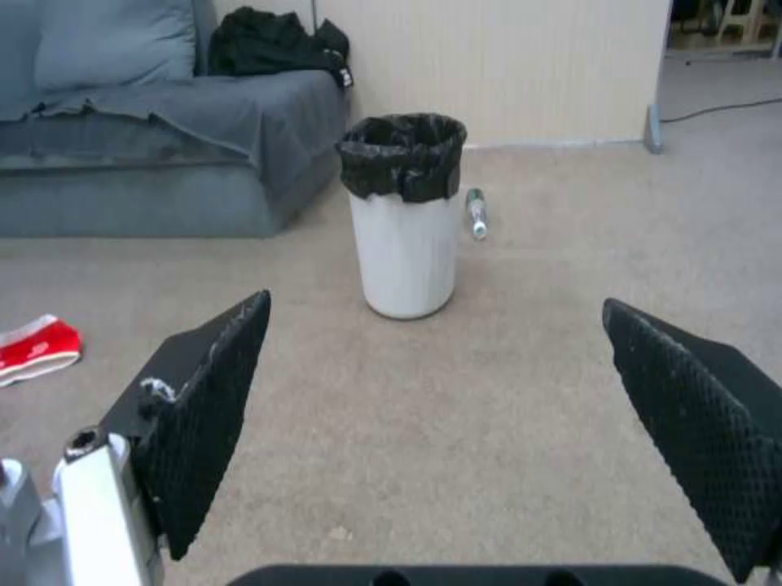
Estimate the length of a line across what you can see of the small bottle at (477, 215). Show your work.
Real span: about 13.3 cm
Opposite edges: (474, 189), (481, 239)
Span in the image = sqrt((481 - 474)^2 + (239 - 189)^2) = 50 px
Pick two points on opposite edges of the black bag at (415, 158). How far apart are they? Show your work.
Real span: about 21.1 cm
Opposite edges: (341, 158), (460, 158)
Span in the image = 460 - 341 = 119 px
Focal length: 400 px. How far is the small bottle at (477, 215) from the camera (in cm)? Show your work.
Depth = focal length * real span / span in the image = 400 * 13.3 / 50 = 106.4 cm
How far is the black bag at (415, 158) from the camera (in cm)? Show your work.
Depth = focal length * real span / span in the image = 400 * 21.1 / 119 = 70.9 cm
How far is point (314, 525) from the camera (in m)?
0.49
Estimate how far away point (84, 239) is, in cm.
127.4
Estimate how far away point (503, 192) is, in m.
1.26
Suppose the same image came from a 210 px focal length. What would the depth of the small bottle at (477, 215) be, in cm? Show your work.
Depth = focal length * real span / span in the image = 210 * 13.3 / 50 = 55.9 cm
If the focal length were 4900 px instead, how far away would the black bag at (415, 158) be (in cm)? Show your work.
Depth = focal length * real span / span in the image = 4900 * 21.1 / 119 = 868.8 cm
